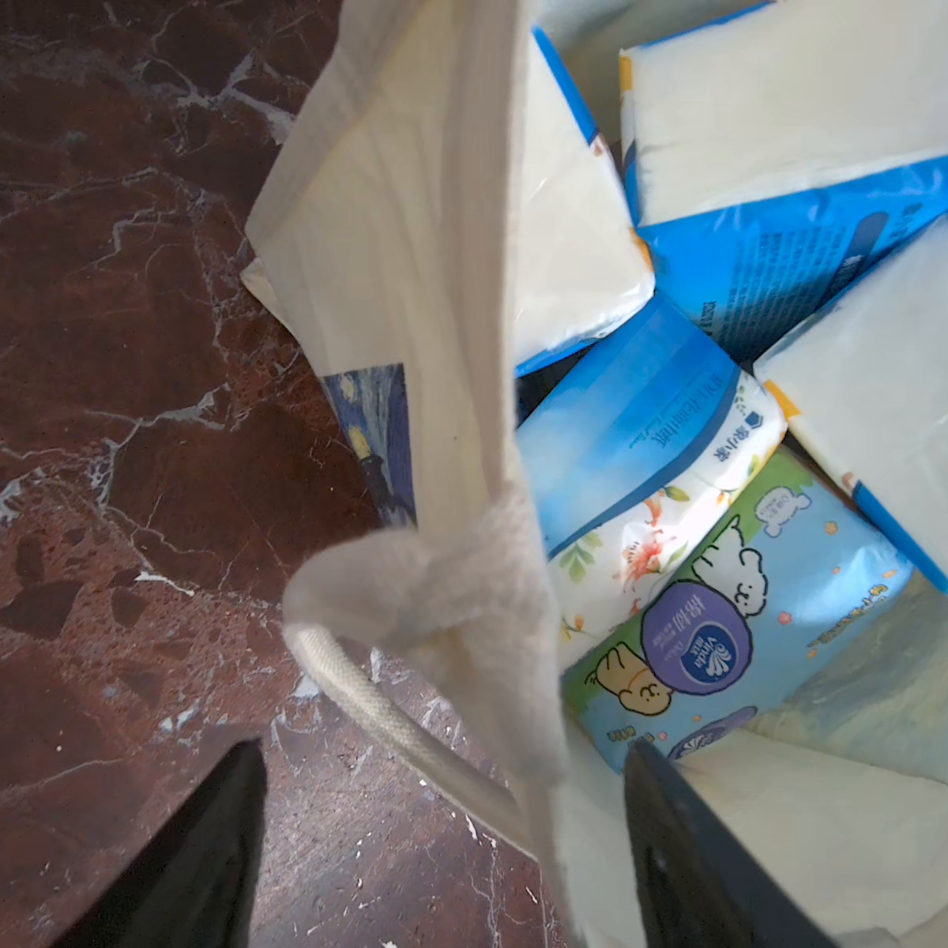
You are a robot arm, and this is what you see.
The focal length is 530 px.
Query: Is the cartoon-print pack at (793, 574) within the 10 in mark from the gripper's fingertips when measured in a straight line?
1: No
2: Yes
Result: 2
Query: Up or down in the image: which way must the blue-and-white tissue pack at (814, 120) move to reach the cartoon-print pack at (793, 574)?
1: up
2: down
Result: 2
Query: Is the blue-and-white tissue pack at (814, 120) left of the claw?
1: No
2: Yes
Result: 1
